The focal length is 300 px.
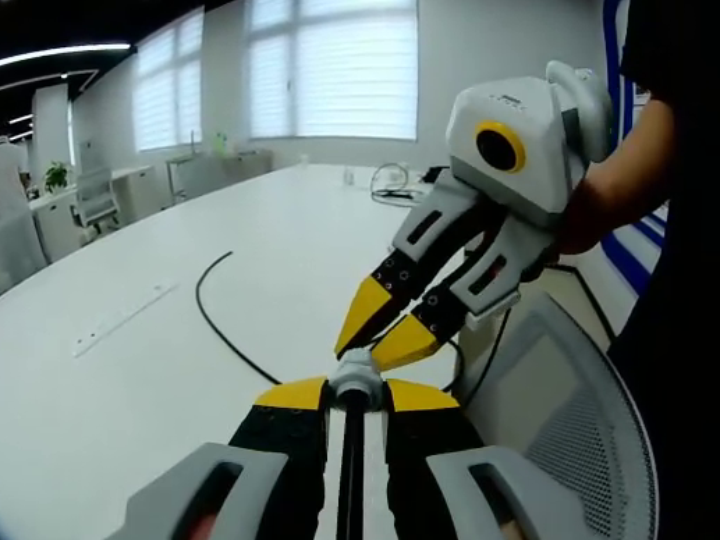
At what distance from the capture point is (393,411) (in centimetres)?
8.8

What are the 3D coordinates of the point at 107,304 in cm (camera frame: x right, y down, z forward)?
(-55.5, 8.9, 47.2)

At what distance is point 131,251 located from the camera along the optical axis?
27.90 inches

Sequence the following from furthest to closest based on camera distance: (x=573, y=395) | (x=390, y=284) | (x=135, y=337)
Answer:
(x=135, y=337)
(x=573, y=395)
(x=390, y=284)

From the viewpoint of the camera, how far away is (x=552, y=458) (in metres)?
0.184

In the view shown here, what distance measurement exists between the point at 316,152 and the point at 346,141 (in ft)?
1.023

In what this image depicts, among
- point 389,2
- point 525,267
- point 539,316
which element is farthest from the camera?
point 389,2

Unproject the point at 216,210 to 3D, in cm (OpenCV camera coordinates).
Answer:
(-57.5, -23.1, 106.5)

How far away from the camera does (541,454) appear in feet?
0.658

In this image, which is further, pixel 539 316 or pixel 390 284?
pixel 539 316

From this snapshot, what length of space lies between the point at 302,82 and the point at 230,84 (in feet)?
3.118

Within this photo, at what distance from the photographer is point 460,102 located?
0.122 meters

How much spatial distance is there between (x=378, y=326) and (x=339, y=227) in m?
0.754

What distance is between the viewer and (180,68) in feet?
8.571

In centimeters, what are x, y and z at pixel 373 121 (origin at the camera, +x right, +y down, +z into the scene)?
(12.2, -124.4, 225.6)

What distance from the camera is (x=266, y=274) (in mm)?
630

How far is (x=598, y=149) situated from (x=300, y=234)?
0.801 m

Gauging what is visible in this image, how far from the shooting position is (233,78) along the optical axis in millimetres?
2455

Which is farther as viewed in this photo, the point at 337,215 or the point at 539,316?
the point at 337,215

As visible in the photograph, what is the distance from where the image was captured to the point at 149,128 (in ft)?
10.431

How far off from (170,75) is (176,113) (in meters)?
0.600

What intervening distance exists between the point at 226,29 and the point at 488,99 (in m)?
3.662

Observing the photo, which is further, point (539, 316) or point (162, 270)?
point (162, 270)
